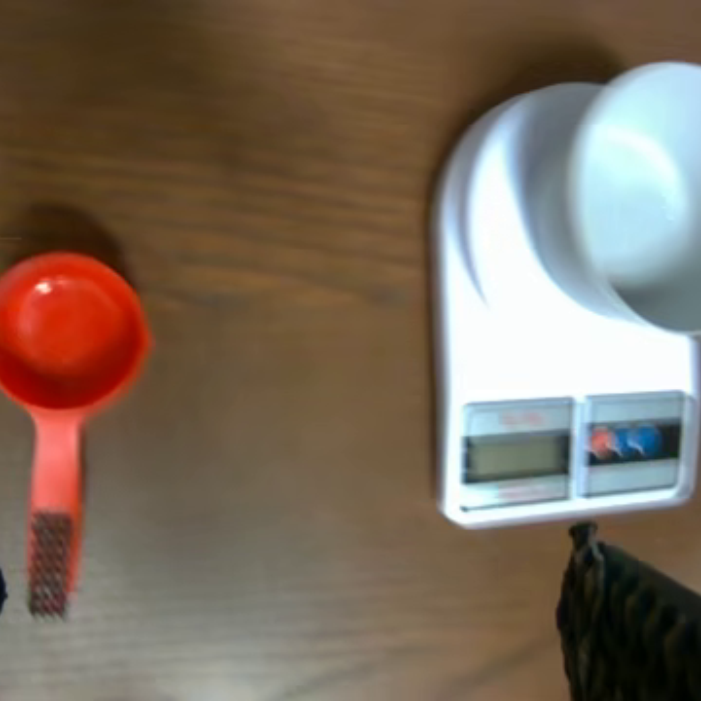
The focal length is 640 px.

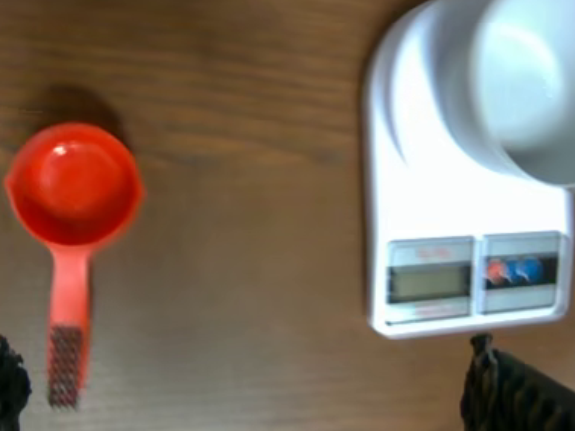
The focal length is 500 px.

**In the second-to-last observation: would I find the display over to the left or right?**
right

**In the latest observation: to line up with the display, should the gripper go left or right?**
right

